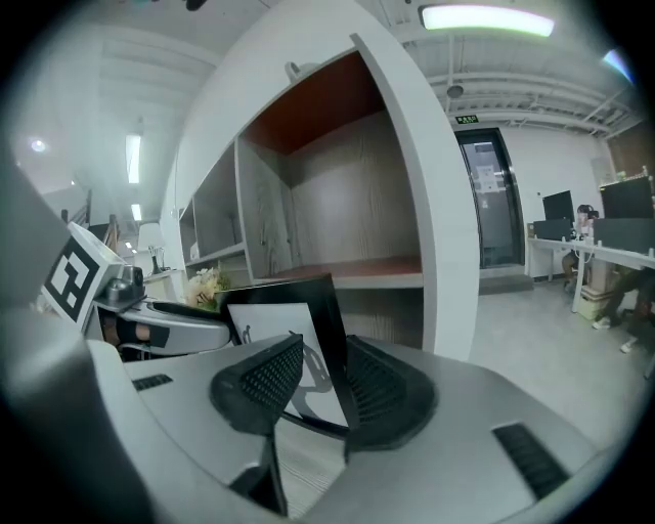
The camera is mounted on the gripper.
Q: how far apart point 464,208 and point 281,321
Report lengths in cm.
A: 28.3 centimetres
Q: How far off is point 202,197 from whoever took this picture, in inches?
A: 15.8 inches
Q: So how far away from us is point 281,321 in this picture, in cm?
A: 12.2 centimetres
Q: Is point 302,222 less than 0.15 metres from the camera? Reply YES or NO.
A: NO
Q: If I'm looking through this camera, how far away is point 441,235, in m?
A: 0.206 metres
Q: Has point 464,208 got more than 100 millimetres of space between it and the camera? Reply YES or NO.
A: YES
